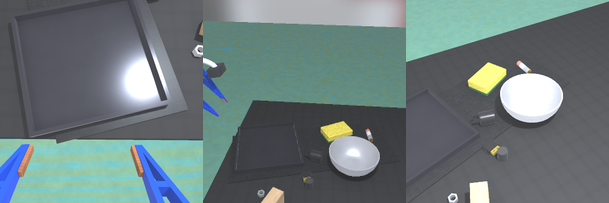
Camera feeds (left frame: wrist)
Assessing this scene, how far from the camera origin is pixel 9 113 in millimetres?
240

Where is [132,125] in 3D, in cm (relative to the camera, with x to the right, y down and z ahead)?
(4.7, 3.6, 25.1)

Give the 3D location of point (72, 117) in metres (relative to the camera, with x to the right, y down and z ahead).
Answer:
(-0.043, 0.023, 0.241)

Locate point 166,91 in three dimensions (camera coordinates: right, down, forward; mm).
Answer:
(95, -14, 249)

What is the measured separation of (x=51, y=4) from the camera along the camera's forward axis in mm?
283

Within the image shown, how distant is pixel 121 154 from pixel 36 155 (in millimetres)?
475

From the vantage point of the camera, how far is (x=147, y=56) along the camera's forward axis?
271mm

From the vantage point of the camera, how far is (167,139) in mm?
252

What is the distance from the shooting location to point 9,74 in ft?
0.830

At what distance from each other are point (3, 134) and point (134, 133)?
0.630 ft

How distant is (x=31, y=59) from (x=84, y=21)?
10.7cm

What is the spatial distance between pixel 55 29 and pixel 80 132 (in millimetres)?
173

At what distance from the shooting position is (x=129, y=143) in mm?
963

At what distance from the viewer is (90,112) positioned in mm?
244

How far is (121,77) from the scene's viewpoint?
0.853 feet

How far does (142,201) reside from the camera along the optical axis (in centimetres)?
90.3

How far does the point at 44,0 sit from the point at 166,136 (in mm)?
300
